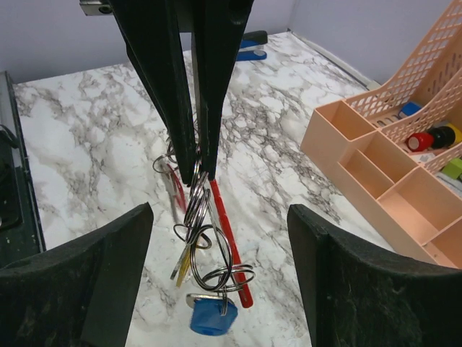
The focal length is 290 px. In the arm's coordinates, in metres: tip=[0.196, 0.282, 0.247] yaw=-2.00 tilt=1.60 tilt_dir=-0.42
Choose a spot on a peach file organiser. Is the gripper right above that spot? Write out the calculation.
Peach file organiser: at (356, 168)
Where the gripper would land: (205, 325)
Gap right in the image ≈ 0.229 m
Gap up in the image ≈ 0.219 m
Image right, in the arm's axes = (cos(yaw), sin(yaw)) = (cos(-2.00), sin(-2.00)) = (-0.416, -0.909)
Image up, in the arm's axes = (-sin(yaw), cos(yaw)) = (0.909, -0.416)
Move = gap right × image right + gap up × image up = 0.229 × (-0.416, -0.909) + 0.219 × (0.909, -0.416) = (0.104, -0.299) m
Goal = tip + move = (0.196, 0.282) + (0.104, -0.299) = (0.300, -0.017) m
Distance to move = √(0.104² + (-0.299)²) = 0.317 m
Lined up (within 0.02 m)? 0.317 ≥ 0.02, so no
